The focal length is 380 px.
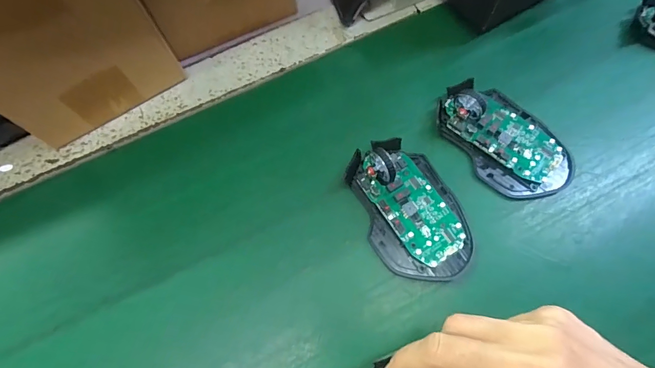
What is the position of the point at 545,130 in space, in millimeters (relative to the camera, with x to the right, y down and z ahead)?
(184, -45, 318)

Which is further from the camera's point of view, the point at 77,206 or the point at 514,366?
the point at 77,206

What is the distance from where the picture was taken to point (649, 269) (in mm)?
279

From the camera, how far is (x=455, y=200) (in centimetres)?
29.7

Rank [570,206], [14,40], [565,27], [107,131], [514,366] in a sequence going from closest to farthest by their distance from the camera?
[514,366], [14,40], [570,206], [107,131], [565,27]

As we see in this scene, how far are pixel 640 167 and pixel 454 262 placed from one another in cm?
18.4

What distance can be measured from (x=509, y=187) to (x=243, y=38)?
0.913 feet

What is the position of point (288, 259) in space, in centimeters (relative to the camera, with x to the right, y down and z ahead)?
(-3.1, 6.0, 29.7)

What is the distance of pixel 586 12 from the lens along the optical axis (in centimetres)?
37.2

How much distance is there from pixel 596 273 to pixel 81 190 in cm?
41.2

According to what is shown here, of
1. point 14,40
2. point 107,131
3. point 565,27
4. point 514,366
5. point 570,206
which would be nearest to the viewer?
point 514,366

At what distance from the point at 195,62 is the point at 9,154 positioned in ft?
0.590

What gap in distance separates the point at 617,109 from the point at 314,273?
0.998ft

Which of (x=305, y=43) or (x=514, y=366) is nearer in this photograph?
(x=514, y=366)

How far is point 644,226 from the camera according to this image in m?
0.293

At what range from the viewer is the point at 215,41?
0.362m

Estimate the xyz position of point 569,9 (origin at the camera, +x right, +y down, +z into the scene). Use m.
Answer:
(0.240, -0.173, 0.374)

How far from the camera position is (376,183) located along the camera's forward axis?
29.7cm

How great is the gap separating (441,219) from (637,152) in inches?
7.35

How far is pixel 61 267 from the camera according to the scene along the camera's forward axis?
0.992 ft

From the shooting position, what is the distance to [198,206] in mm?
311

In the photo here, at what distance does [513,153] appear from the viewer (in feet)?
0.996

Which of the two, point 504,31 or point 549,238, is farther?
point 504,31
